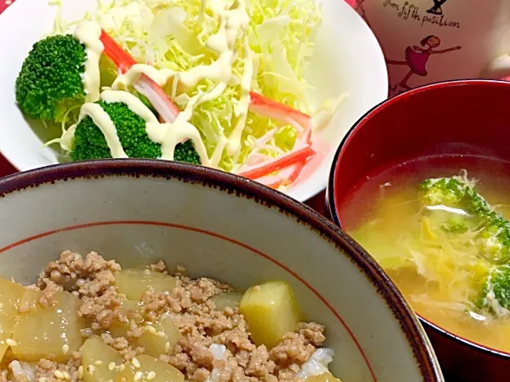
The salad greens located at <216, 48> and the broccoli floret located at <128, 138> sit about 66 millimeters from each other.
Along the camera's viewing axis, the broccoli floret located at <128, 138> is 367 millimeters out.
The range from the camera to the salad greens is 399 millimeters.
